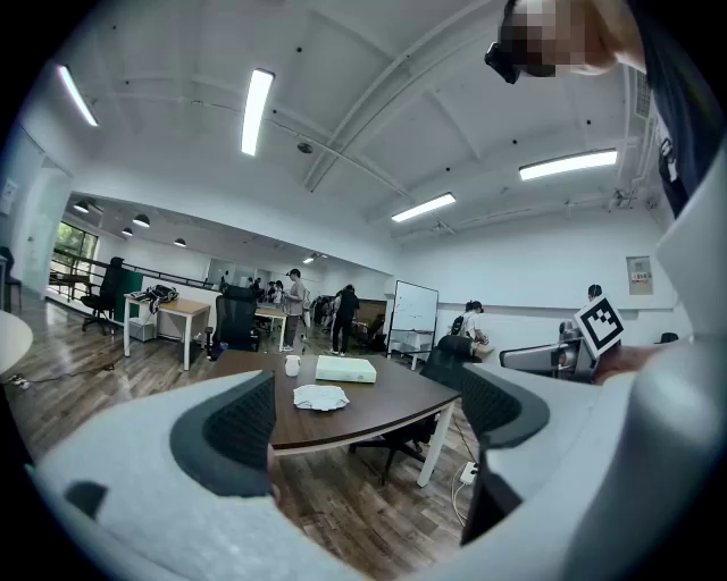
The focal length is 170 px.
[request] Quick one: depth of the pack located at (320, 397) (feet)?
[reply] Around 1.9 ft
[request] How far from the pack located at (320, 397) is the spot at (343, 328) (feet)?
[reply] Around 10.5 ft
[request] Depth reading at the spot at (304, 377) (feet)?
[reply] Around 2.6 ft
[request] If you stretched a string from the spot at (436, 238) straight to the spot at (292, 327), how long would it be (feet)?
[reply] Around 13.0 ft
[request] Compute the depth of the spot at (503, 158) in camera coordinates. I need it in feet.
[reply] Around 5.4 ft
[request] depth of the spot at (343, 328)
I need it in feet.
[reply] Around 12.2 ft
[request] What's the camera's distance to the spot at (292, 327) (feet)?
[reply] Around 11.4 ft
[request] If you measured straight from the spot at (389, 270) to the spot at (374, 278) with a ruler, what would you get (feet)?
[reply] Around 3.1 ft
